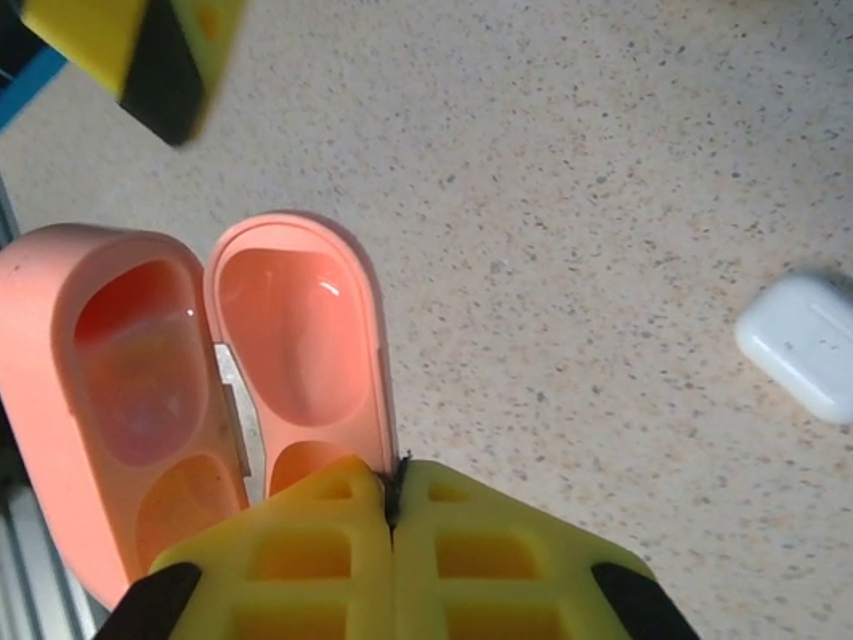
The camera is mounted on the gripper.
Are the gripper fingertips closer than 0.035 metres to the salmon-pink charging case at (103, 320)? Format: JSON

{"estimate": false}

